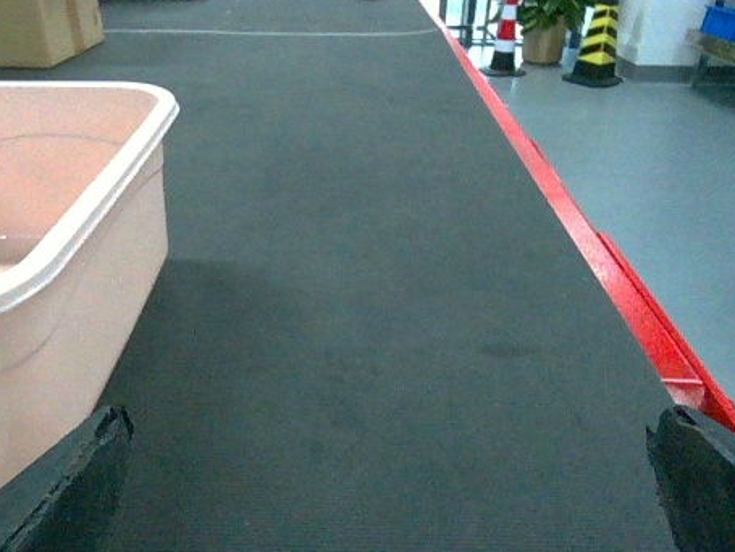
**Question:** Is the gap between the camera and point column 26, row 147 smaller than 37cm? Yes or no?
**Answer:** No.

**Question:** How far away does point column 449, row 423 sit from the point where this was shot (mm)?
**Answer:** 409

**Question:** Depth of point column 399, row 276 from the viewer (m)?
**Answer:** 0.561

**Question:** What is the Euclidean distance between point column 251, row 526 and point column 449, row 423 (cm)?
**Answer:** 13.9

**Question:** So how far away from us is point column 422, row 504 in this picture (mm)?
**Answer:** 356

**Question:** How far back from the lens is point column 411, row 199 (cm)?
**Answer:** 70.6

